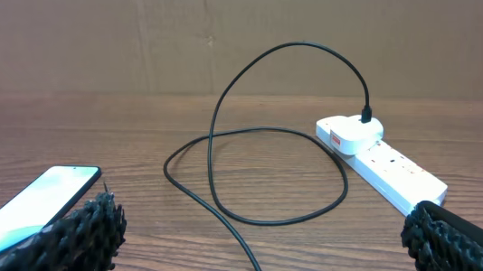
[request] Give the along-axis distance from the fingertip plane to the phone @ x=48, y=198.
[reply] 20 centimetres
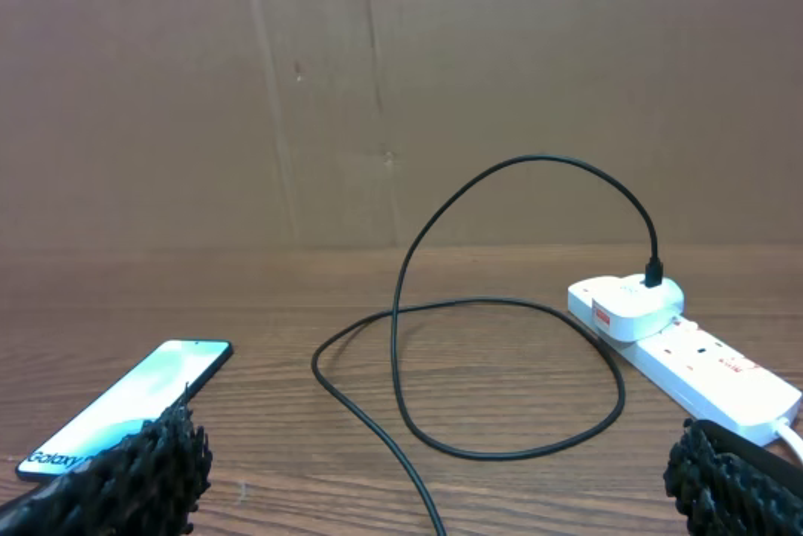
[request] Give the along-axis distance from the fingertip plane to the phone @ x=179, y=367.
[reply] 28 centimetres
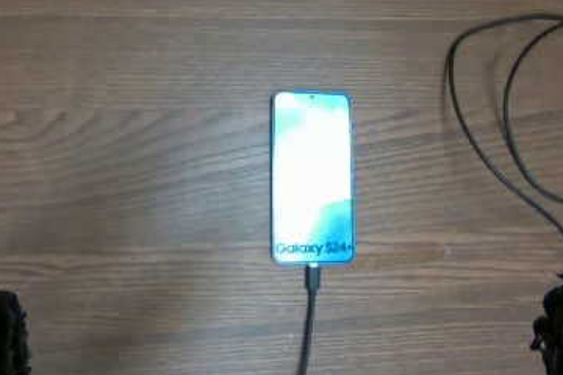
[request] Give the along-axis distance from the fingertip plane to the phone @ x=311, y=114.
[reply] 37 centimetres
